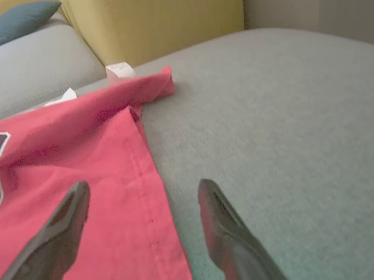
the surface at (x=368, y=273) camera range (millimeters)	141
range to the surface at (x=126, y=52) (millimeters)	580
the surface at (x=217, y=42) distance from lens (millimeters)	486
further back: the surface at (x=108, y=171) or the surface at (x=76, y=62)	surface at (x=76, y=62)
the surface at (x=185, y=278) depth (millimeters)	139
distance camera to the surface at (x=200, y=82) (millimeters)	330
straight-line distance the surface at (x=368, y=273) to the surface at (x=126, y=52) (millimeters)	551
